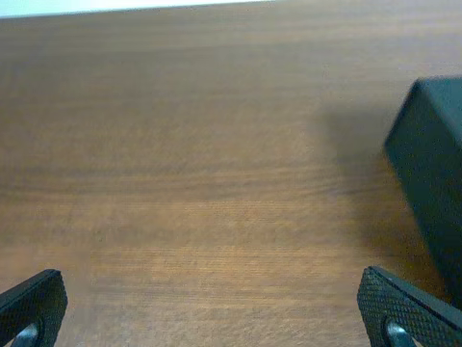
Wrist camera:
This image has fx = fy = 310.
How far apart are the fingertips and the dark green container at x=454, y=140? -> About 221 mm
